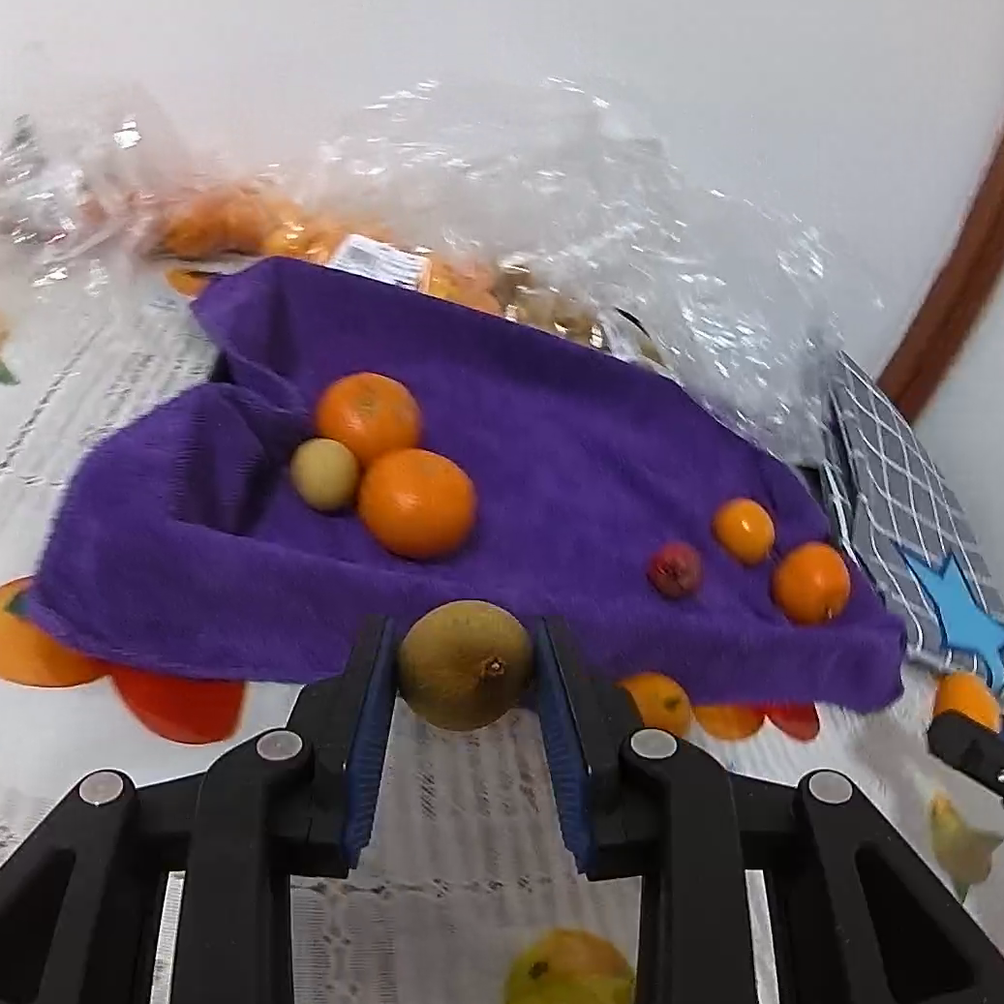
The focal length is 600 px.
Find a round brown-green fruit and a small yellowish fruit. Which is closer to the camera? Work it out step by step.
Round brown-green fruit: at (466, 671), depth ≈ 10.5 cm
Small yellowish fruit: at (325, 472), depth ≈ 20.0 cm
Comparison: 10.5 < 20.0
Closer: round brown-green fruit
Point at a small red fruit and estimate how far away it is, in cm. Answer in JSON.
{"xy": [674, 571], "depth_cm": 24.0}
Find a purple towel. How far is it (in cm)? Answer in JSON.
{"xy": [570, 429], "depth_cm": 33.1}
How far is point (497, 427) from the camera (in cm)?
30.3
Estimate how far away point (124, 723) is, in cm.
12.6
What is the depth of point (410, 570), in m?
0.20
